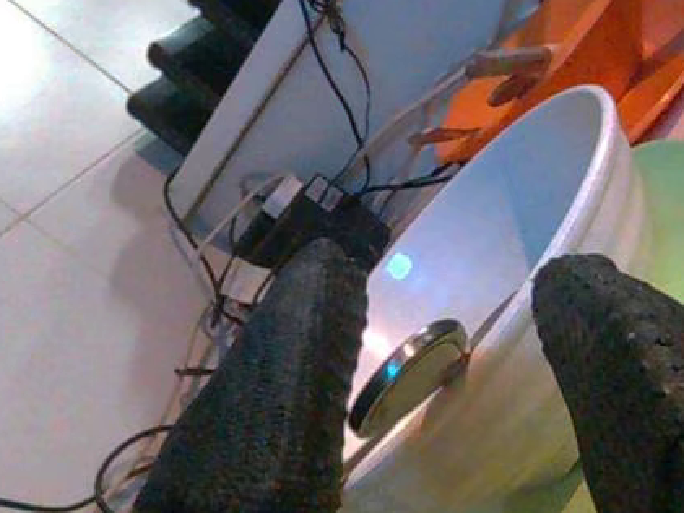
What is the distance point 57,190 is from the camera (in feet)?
2.662

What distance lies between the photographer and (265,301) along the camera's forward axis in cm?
8.7

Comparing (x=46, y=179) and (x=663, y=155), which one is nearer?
(x=663, y=155)

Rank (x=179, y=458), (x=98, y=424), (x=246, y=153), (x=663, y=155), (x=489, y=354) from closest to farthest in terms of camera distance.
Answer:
(x=179, y=458) → (x=489, y=354) → (x=663, y=155) → (x=98, y=424) → (x=246, y=153)

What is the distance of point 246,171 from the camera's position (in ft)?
2.610

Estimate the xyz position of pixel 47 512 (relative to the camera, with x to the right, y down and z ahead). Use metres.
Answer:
(-0.256, 0.223, 0.602)

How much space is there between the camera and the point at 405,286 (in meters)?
0.275

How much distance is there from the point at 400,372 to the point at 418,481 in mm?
36

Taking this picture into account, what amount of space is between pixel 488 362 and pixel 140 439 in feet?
1.996

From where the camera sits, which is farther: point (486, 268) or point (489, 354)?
point (486, 268)

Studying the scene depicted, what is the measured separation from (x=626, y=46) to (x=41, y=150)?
718 millimetres

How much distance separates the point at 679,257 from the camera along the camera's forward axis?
200mm

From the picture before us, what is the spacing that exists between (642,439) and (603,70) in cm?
32.3

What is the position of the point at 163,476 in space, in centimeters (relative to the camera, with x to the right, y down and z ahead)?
(-1.7, 2.1, 6.6)

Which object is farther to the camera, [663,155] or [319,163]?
[319,163]

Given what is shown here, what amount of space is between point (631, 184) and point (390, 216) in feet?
1.737

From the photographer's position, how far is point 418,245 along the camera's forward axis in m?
0.279

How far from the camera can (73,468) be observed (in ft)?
2.126

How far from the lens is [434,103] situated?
2.056 ft

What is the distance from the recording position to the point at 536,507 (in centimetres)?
19.0

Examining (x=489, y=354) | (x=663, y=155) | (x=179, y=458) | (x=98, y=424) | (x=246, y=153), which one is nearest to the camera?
(x=179, y=458)

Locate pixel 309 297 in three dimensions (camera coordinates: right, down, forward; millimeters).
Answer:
(-4, 5, 86)
